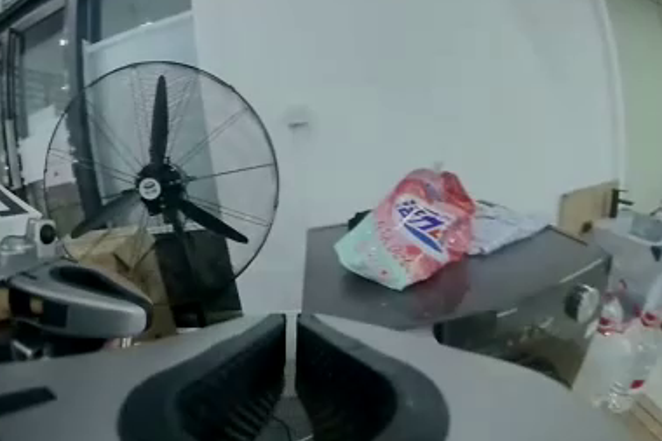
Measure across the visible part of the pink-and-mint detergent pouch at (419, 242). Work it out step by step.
Real size ~ 16.4 cm
Endpoints: (381, 202), (443, 266)
Size in the image = sqrt((443 - 381)**2 + (266 - 202)**2) = 89 px
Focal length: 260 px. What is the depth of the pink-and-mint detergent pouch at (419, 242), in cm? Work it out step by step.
Depth = focal length * real size / size in the image = 260 * 16.4 / 89 = 47.9 cm
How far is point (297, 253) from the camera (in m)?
1.120
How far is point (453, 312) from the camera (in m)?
0.325
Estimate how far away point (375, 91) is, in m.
0.995
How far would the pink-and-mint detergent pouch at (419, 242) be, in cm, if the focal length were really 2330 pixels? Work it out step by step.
Depth = focal length * real size / size in the image = 2330 * 16.4 / 89 = 429.3 cm
